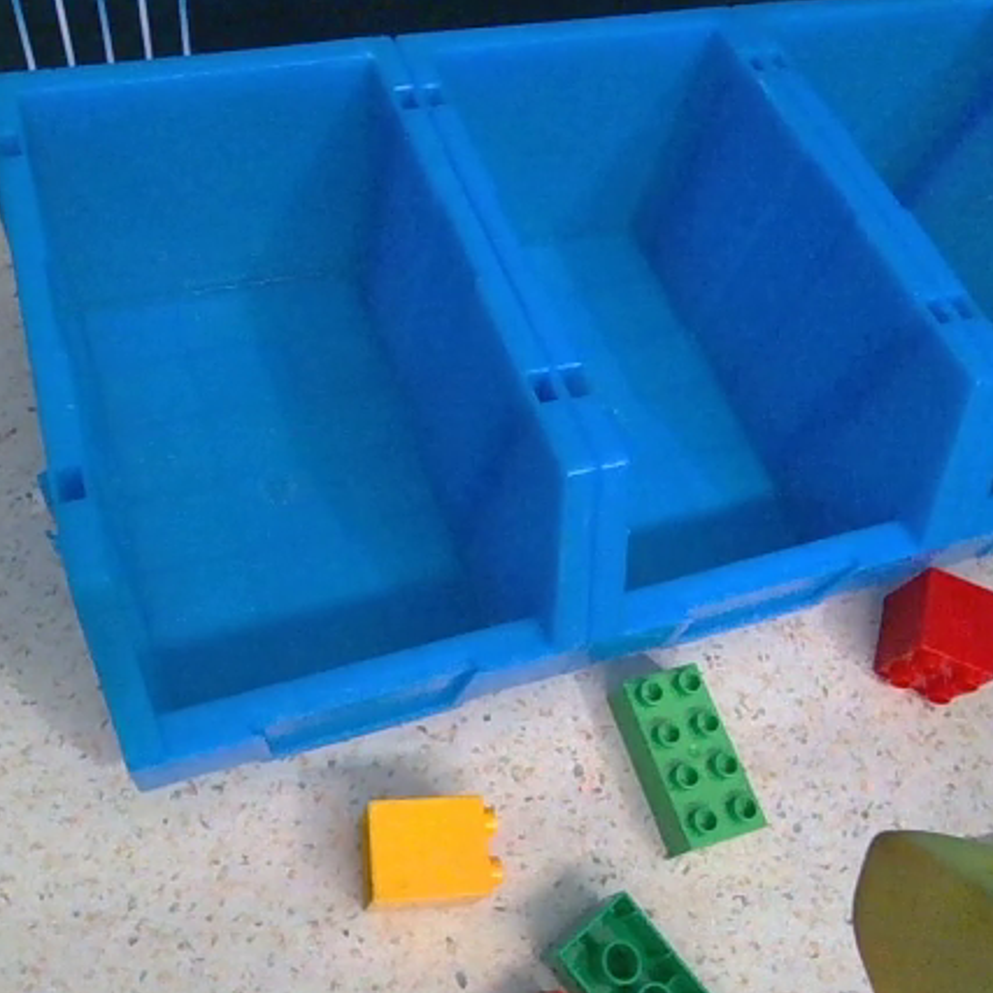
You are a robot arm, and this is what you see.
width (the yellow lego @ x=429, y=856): 3.9 centimeters.
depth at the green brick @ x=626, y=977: 29.1 centimeters.
